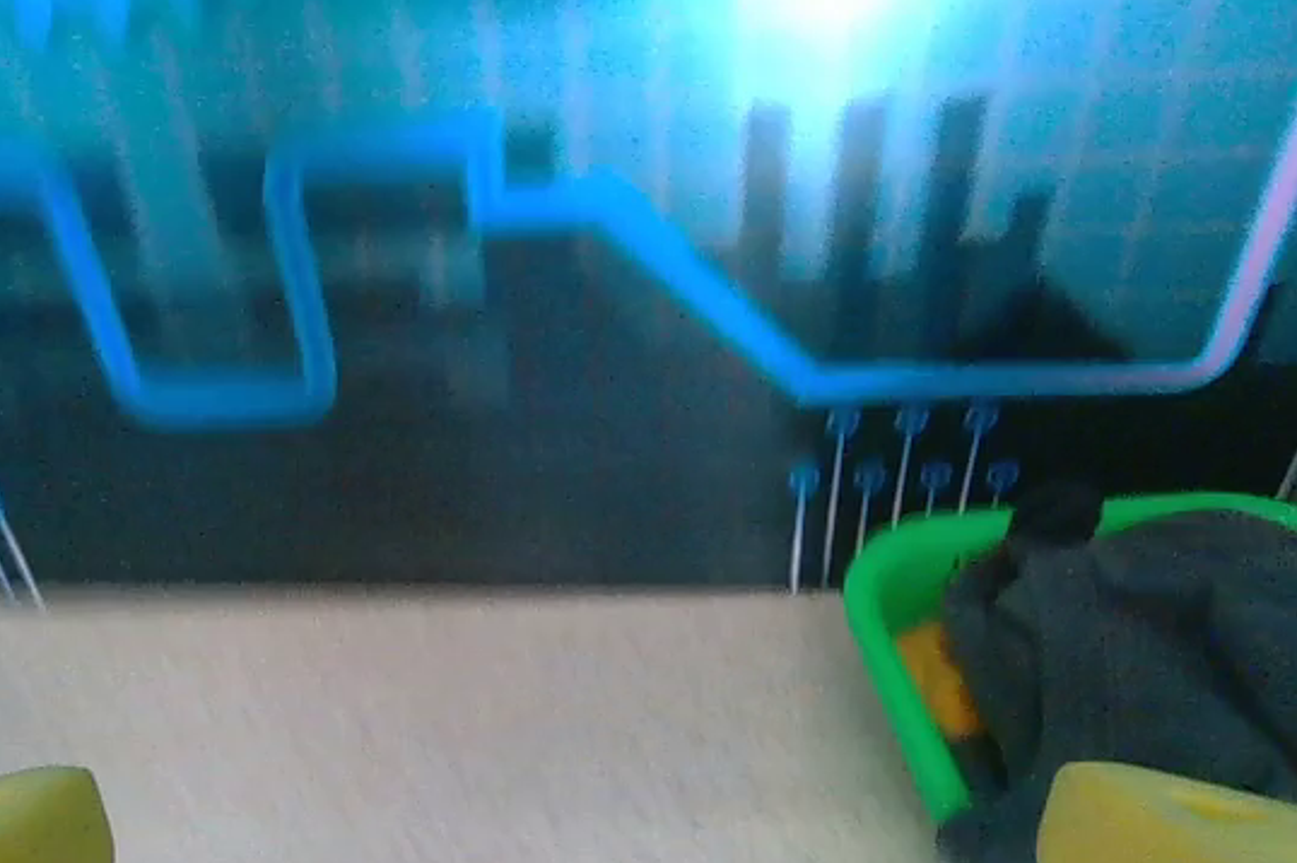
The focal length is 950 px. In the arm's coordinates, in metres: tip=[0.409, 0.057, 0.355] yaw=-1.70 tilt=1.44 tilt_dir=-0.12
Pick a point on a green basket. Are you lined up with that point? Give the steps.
Green basket: at (885, 594)
Going straight down, the gripper lands: below the image
Gap right in the image ≈ 0.137 m
Gap up in the image ≈ 0.290 m
Image right, in the arm's axes = (cos(yaw), sin(yaw)) = (cos(-1.70), sin(-1.70)) = (-0.129, -0.992)
Image up, in the arm's axes = (-sin(yaw), cos(yaw)) = (0.992, -0.129)
Move = gap right × image right + gap up × image up = 0.137 × (-0.129, -0.992) + 0.290 × (0.992, -0.129) = (0.270, -0.173) m
Goal = tip + move = (0.409, 0.057) + (0.270, -0.173) = (0.679, -0.116) m
Length of the move = √(0.270² + (-0.173)²) = 0.321 m
Lined up (within 0.02 m)? 0.321 ≥ 0.02, so no
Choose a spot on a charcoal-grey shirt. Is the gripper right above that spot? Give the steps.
Charcoal-grey shirt: at (1194, 668)
Going straight down, the gripper lands: below the image
Gap right in the image ≈ 0.206 m
Gap up in the image ≈ 0.175 m
Image right, in the arm's axes = (cos(yaw), sin(yaw)) = (cos(-1.70), sin(-1.70)) = (-0.129, -0.992)
Image up, in the arm's axes = (-sin(yaw), cos(yaw)) = (0.992, -0.129)
Move = gap right × image right + gap up × image up = 0.206 × (-0.129, -0.992) + 0.175 × (0.992, -0.129) = (0.147, -0.227) m
Goal = tip + move = (0.409, 0.057) + (0.147, -0.227) = (0.556, -0.170) m
Length of the move = √(0.147² + (-0.227)²) = 0.270 m
Lined up (within 0.02 m)? 0.270 ≥ 0.02, so no
